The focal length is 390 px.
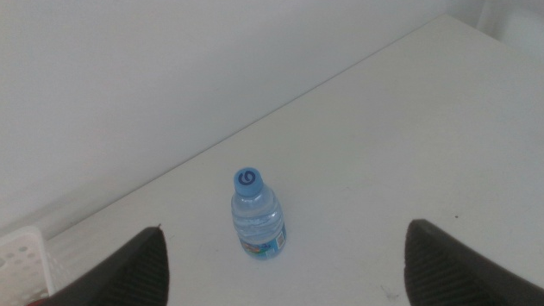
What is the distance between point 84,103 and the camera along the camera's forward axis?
1.702ft

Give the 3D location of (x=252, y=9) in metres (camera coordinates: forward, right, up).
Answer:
(0.574, -0.029, 0.210)

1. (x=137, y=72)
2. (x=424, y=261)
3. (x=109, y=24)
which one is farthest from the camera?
(x=137, y=72)

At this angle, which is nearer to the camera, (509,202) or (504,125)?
(509,202)

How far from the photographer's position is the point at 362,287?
51.5 cm

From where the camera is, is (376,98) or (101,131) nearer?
(101,131)

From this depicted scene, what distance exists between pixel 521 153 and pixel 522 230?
0.131 m

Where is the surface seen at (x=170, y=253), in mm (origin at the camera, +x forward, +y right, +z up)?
(588, -153, -151)

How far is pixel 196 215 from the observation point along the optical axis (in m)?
0.626

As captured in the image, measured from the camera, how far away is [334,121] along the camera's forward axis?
707mm

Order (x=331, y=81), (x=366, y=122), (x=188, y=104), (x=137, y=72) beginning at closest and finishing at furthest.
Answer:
(x=137, y=72)
(x=188, y=104)
(x=366, y=122)
(x=331, y=81)

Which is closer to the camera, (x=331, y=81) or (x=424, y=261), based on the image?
(x=424, y=261)

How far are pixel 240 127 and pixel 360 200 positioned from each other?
0.856ft

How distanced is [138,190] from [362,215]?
377 mm

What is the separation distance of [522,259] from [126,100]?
1.871 ft

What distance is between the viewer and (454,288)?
3.54 inches

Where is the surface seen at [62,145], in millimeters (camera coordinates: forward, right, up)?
(540, -288, 11)

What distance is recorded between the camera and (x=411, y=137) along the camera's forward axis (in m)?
0.653

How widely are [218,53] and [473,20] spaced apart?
0.676m

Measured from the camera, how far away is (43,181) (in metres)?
0.562

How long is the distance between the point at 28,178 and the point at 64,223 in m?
0.120

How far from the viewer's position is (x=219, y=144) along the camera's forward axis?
717 millimetres

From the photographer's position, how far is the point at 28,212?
22.88 inches
